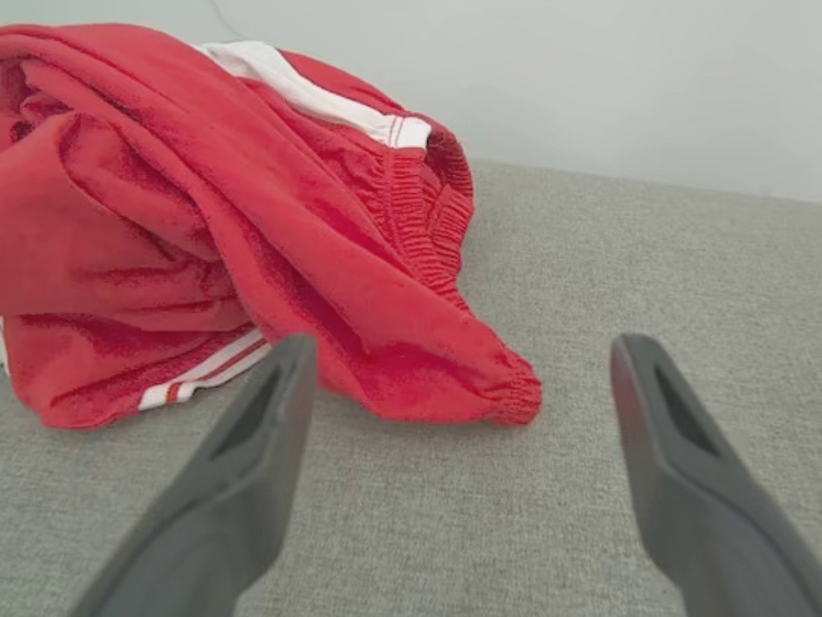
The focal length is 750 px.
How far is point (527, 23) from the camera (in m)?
0.54
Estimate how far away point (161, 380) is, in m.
0.24
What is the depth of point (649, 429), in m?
0.09
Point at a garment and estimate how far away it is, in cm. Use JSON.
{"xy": [170, 225], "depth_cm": 21.2}
